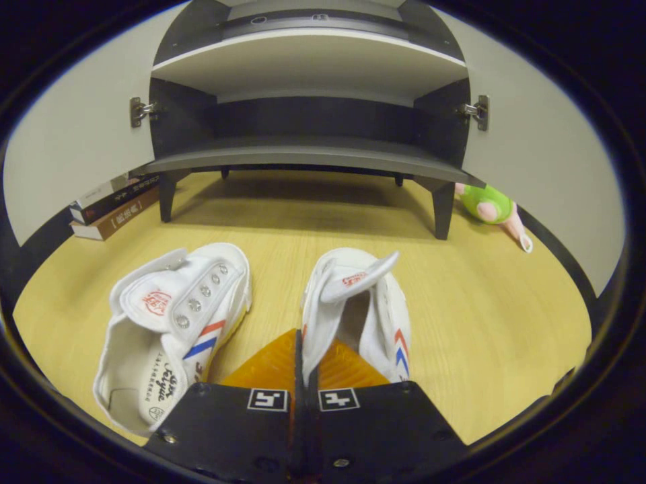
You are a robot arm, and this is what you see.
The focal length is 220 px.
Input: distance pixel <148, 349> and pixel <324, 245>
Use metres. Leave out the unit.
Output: 0.237
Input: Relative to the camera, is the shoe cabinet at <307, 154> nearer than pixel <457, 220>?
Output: Yes
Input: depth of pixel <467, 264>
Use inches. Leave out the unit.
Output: 10.8
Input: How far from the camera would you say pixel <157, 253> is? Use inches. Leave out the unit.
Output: 8.9
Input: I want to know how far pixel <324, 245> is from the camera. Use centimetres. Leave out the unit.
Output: 28.1
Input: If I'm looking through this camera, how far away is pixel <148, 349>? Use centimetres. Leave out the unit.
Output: 9.8
